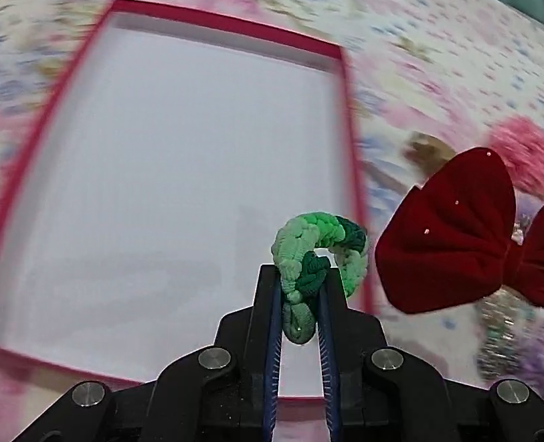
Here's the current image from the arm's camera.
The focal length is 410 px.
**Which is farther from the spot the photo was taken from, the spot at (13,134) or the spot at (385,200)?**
spot at (385,200)

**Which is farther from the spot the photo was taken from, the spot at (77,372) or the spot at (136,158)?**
spot at (136,158)

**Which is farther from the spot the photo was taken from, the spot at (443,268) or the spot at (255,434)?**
spot at (443,268)

